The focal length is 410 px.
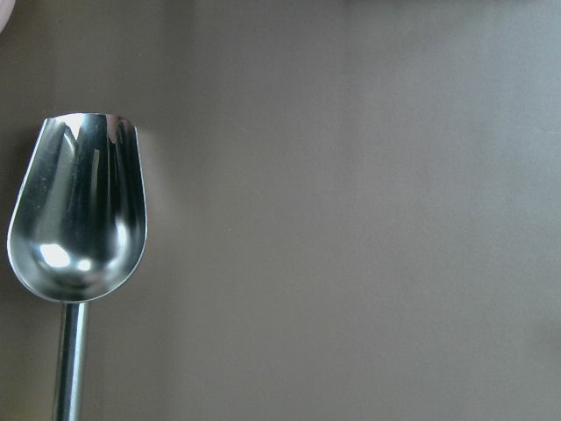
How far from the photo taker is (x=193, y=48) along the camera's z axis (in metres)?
0.332

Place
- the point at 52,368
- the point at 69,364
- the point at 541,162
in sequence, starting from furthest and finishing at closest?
the point at 541,162 > the point at 52,368 > the point at 69,364

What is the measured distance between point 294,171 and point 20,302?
0.812ft

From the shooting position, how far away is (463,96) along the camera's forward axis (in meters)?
0.353

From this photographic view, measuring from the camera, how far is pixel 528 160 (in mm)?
360

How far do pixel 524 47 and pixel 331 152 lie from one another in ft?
0.642

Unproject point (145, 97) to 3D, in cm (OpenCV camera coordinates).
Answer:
(-11.1, -9.1, 33.1)

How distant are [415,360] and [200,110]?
285 millimetres

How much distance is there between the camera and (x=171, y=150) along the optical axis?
0.334 m

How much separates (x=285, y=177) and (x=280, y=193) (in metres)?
0.014

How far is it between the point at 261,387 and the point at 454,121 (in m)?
0.284

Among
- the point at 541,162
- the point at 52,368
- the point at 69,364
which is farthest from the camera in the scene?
the point at 541,162

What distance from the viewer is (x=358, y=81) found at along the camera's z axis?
1.131ft

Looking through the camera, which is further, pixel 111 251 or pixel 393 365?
pixel 393 365

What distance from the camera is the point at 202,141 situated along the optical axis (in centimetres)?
33.6

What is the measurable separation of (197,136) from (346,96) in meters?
0.130

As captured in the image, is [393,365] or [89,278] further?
[393,365]

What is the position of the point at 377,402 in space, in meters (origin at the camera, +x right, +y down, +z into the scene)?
(0.084, 0.170, 0.356)

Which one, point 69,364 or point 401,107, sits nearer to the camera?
point 69,364

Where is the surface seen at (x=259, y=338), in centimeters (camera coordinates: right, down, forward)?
(-1.8, 11.0, 34.5)

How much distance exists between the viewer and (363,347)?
1.159 feet

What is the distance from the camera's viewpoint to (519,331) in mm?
365

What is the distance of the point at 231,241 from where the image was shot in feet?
1.118
